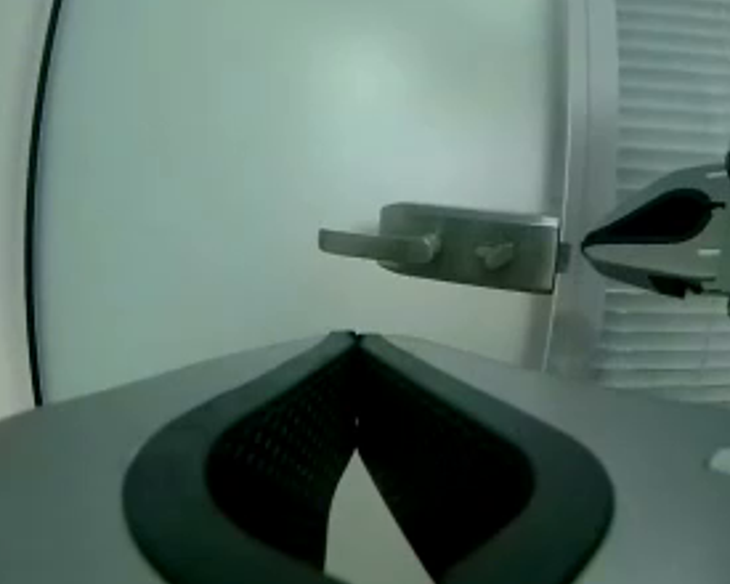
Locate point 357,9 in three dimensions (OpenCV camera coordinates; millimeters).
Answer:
(-8, -325, 385)

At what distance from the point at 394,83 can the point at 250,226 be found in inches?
9.98

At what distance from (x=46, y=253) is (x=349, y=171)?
61.3 cm

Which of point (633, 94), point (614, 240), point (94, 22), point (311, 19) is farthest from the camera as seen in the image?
point (94, 22)

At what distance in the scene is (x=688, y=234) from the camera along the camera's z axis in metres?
0.207

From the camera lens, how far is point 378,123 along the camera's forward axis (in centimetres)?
41.5

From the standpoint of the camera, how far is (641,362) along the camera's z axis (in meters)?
0.402

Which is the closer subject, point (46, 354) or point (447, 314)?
point (447, 314)

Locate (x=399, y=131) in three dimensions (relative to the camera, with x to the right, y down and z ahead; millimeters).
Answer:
(39, -173, 411)

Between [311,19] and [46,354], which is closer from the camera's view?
[311,19]

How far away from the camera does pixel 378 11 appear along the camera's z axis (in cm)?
37.9

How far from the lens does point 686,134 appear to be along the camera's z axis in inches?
12.86

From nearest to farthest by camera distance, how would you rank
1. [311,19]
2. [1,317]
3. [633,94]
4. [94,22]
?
[633,94] → [311,19] → [94,22] → [1,317]

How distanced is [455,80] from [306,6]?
21.4cm

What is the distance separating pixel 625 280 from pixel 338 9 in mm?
414

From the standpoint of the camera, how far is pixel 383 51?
0.391 metres

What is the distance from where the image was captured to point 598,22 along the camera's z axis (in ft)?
1.006

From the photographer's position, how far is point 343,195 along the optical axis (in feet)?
1.474

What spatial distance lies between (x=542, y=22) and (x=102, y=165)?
665 millimetres

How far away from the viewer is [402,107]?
403 millimetres

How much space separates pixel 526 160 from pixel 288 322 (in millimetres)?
340

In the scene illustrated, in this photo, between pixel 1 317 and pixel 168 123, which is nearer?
pixel 168 123

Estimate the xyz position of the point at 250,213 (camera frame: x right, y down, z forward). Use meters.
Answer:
(-0.145, -0.095, 0.493)
